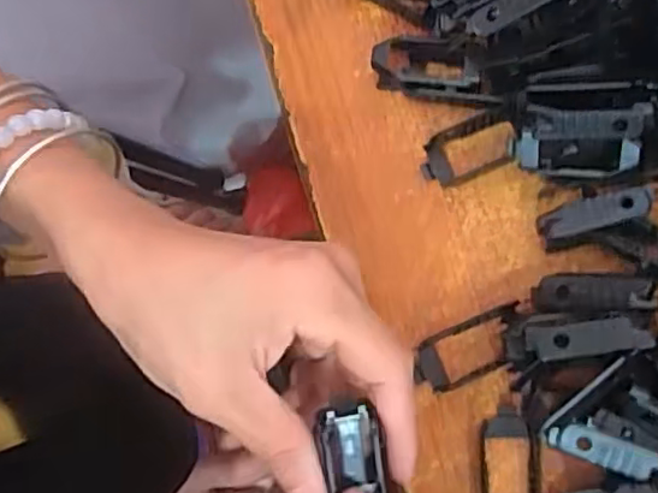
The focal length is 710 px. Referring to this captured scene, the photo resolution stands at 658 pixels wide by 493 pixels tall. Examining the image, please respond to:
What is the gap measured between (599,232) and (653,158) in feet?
0.13

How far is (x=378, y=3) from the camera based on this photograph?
31.3 centimetres

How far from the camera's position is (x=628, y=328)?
0.26 m

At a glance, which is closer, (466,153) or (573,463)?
(573,463)

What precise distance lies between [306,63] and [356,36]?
2.6 cm

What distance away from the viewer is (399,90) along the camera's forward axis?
0.31 metres

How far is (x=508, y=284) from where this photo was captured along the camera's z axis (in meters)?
0.29

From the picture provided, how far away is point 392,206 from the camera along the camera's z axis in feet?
0.99

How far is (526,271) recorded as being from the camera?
0.938ft

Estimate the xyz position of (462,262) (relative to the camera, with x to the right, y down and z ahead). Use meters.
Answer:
(0.056, 0.007, 0.291)

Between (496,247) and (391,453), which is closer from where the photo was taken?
(391,453)

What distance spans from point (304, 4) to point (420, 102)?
7.1 centimetres

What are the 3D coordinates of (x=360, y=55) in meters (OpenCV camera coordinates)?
(0.015, -0.085, 0.314)

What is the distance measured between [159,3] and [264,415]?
65.5 cm

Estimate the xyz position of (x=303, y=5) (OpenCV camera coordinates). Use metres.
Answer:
(-0.010, -0.109, 0.322)

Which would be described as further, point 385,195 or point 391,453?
point 385,195

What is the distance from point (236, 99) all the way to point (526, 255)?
569 mm

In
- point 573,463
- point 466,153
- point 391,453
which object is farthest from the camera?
point 466,153

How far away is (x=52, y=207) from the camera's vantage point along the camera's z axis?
0.863 ft

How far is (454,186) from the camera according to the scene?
29.6cm

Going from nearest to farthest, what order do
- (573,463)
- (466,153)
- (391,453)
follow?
(391,453)
(573,463)
(466,153)

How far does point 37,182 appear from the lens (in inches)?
10.51

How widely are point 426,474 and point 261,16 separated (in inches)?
8.26
